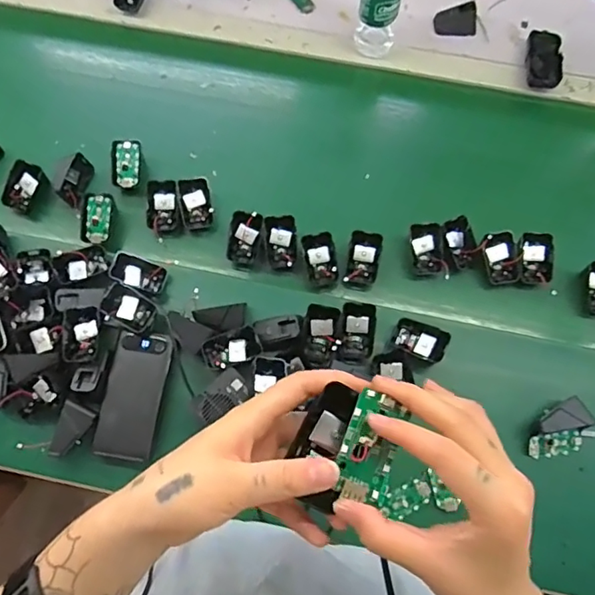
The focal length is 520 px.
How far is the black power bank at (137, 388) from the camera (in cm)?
64.0
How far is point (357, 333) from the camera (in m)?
0.648
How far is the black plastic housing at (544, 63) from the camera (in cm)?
82.3
